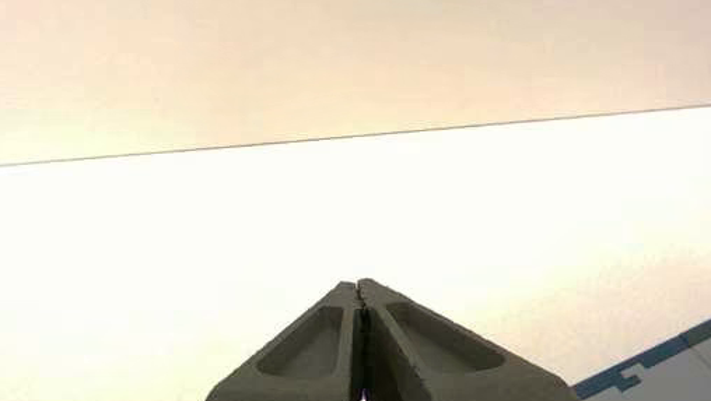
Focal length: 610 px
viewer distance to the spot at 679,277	21.5 inches
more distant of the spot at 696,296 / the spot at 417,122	the spot at 417,122
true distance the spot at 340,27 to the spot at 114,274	11.8 inches
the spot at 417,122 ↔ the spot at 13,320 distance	16.9 inches
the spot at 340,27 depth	21.6 inches
